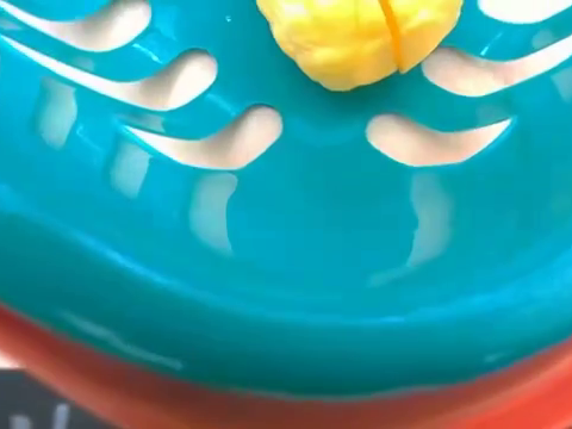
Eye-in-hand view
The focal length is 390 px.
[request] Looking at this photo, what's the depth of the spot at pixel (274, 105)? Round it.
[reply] Roughly 13 centimeters from the viewpoint.
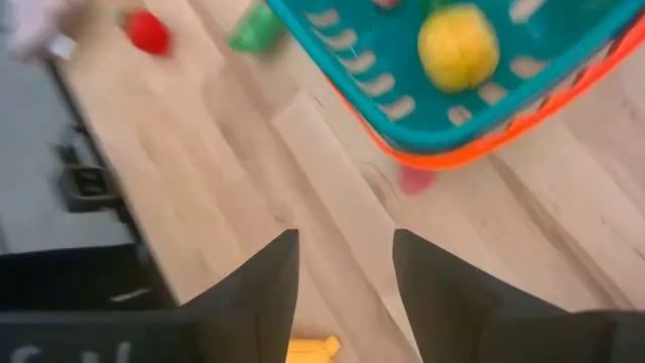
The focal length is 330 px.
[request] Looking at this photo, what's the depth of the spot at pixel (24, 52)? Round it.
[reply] Roughly 40 centimeters from the viewpoint.
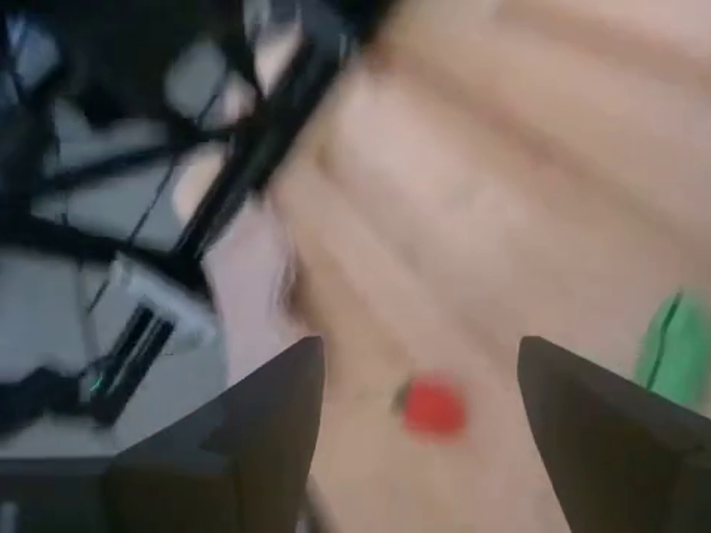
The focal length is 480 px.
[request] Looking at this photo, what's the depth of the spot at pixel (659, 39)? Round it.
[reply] Roughly 30 centimeters from the viewpoint.
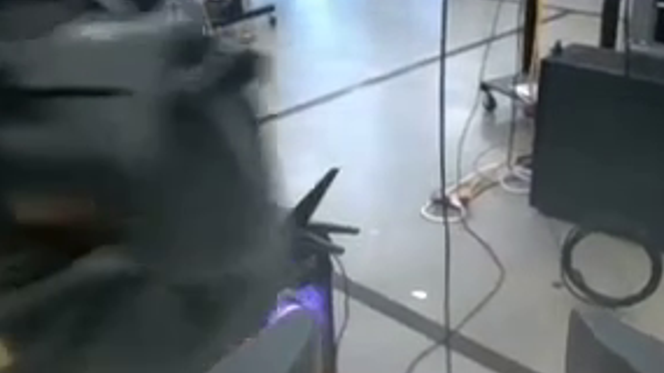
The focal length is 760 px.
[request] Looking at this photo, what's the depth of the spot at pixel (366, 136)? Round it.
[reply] Roughly 337 centimeters from the viewpoint.
